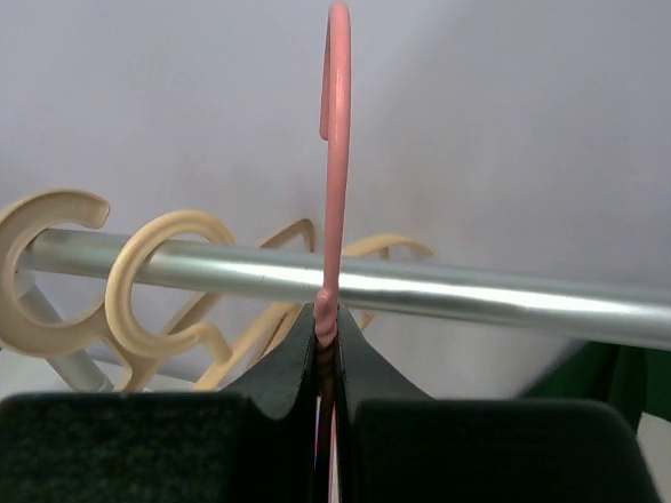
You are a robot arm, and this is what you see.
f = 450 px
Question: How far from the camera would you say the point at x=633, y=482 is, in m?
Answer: Estimated at 0.031 m.

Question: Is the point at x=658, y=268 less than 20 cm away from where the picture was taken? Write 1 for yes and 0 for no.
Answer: 0

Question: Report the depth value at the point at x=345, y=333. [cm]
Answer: I'd say 11.3 cm.

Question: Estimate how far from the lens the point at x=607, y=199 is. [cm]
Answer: The point at x=607, y=199 sits about 34.6 cm away.

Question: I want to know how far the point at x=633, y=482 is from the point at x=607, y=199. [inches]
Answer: approx 14.7 in

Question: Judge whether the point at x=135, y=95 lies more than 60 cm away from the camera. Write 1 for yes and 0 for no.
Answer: 0

